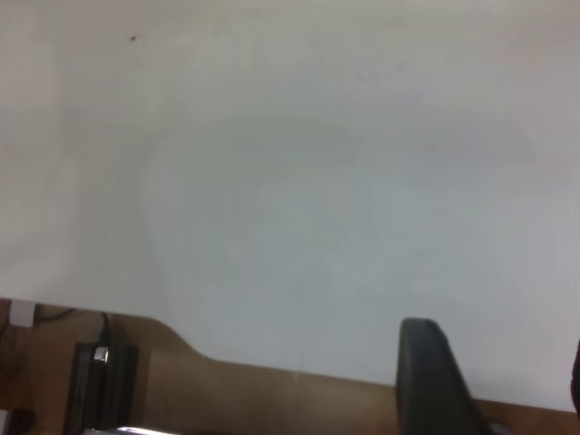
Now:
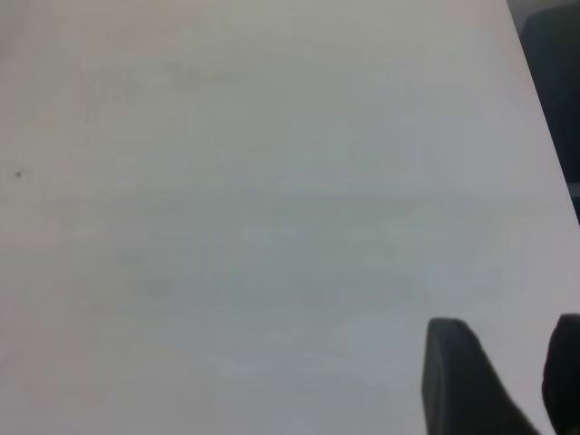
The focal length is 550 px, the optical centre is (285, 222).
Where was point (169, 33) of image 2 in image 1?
out of view
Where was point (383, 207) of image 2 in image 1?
[536, 108]
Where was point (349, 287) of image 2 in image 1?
[482, 201]
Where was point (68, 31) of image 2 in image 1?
out of view
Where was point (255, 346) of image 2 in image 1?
[372, 255]
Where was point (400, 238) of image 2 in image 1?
[551, 148]
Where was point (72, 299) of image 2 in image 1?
[190, 186]
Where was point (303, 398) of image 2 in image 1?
[419, 314]
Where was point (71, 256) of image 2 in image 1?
[188, 141]
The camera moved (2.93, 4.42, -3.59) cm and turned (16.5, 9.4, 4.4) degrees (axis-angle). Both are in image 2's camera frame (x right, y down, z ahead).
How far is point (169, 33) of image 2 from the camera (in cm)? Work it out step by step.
In image 1: out of view, so can't triangulate
Depth ≈ 63.4 cm
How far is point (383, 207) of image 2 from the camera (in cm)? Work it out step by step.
In image 1: (536, 108)
Lens distortion: small
Corrected for the turn = (536, 108) rotated by (-16.5, -9.4, -4.4) degrees = (427, 256)
Shift in y = 256 − 207 = 49 px
Pixels from centre = 256 − 222 = 34 px
Depth = (focal length × move down − pixels from centre × move ahead) ÷ shift = (550 × 4.42 − 34 × (-3.59)) ÷ 49 = (2431 − (-122.06)) ÷ 49 = 2553.06 ÷ 49 = 52.1 cm
